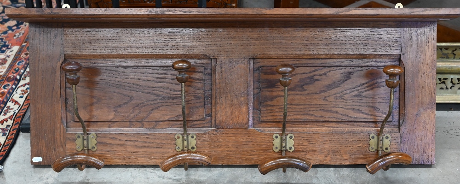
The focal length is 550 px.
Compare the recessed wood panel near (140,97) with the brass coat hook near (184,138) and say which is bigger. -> The recessed wood panel, in real size.
